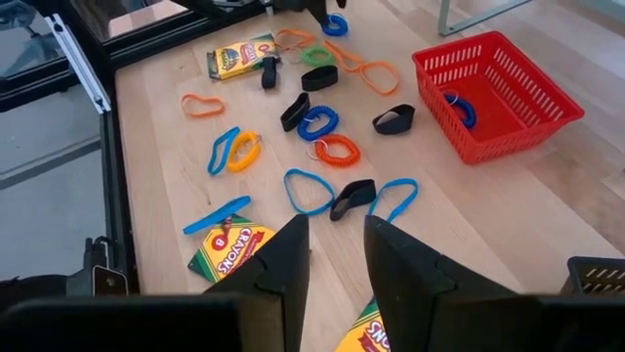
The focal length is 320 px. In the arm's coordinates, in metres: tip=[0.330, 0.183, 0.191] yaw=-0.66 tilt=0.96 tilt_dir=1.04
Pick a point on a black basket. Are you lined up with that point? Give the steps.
Black basket: at (598, 273)
Where the gripper would land if lowered vertically: (363, 323)
Error right in the image: about 0.177 m
Error up in the image: about 0.026 m
Image right, in the arm's axes = (cos(yaw), sin(yaw)) = (cos(-0.66), sin(-0.66)) = (0.790, -0.613)
Image up, in the arm's axes = (-sin(yaw), cos(yaw)) = (0.613, 0.790)
Move = error right * image right + error up * image up = 0.177 * (0.790, -0.613) + 0.026 * (0.613, 0.790) = (0.156, -0.088) m
New position = tip + move = (0.330, 0.183) + (0.156, -0.088) = (0.486, 0.095) m
Distance to move = sqrt(0.156^2 + (-0.088)^2) = 0.179 m
Lined up (within 0.02 m)? 0.179 >= 0.02, so no
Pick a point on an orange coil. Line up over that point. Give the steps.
Orange coil: at (344, 161)
Where the gripper would land if lowered vertically: (363, 323)
Error right in the image: about -0.009 m
Error up in the image: about 0.174 m
Image right, in the arm's axes = (cos(yaw), sin(yaw)) = (cos(-0.66), sin(-0.66)) = (0.790, -0.613)
Image up, in the arm's axes = (-sin(yaw), cos(yaw)) = (0.613, 0.790)
Move = error right * image right + error up * image up = -0.009 * (0.790, -0.613) + 0.174 * (0.613, 0.790) = (0.100, 0.143) m
New position = tip + move = (0.330, 0.183) + (0.100, 0.143) = (0.430, 0.326) m
Distance to move = sqrt(0.100^2 + 0.143^2) = 0.174 m
Lined up already (within 0.02 m)? 0.174 >= 0.02, so no
